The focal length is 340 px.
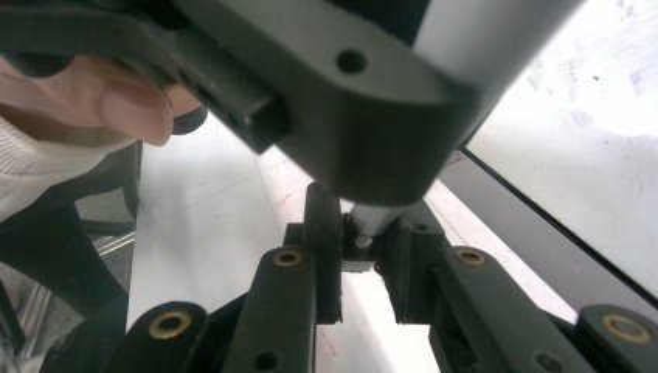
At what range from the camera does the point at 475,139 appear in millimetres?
181

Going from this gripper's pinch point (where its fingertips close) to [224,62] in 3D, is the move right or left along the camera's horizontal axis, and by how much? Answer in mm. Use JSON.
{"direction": "left", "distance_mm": 22}

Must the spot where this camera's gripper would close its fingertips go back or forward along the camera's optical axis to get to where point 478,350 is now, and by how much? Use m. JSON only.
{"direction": "back", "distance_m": 0.047}

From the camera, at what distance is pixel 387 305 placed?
0.171 m

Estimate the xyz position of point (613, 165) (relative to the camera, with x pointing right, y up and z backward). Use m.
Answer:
(0.112, 0.008, -0.131)

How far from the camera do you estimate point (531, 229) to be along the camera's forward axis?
17.6 cm

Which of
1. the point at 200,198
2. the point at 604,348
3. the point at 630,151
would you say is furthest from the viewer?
the point at 200,198

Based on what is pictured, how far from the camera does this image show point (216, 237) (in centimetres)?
23.6

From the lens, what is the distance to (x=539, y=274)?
16.0 cm

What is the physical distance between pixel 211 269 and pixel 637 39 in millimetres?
243

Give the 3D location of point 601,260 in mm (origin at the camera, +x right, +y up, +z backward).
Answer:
(106, -29, -129)

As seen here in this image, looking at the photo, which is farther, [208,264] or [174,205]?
[174,205]

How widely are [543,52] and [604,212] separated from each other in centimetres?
8.1

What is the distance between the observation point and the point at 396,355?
0.506 feet

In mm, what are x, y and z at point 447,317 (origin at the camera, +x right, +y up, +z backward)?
(31, -34, -86)

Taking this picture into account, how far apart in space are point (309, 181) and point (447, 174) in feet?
0.315

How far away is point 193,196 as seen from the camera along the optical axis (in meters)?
0.274

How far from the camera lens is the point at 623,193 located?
0.417 feet

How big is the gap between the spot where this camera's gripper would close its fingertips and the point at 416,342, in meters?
0.085

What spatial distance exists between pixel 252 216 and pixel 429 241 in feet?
0.554

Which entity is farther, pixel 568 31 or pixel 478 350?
pixel 568 31

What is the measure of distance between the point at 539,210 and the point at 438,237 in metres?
0.085

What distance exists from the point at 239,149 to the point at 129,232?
1.308 m

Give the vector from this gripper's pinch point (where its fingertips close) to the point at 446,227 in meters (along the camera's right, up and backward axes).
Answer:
(0.058, -0.017, -0.079)

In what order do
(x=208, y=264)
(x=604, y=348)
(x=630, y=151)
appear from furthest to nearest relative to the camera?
(x=208, y=264) > (x=630, y=151) > (x=604, y=348)

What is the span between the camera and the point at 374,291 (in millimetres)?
178

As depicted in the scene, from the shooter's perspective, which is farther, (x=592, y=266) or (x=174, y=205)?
(x=174, y=205)
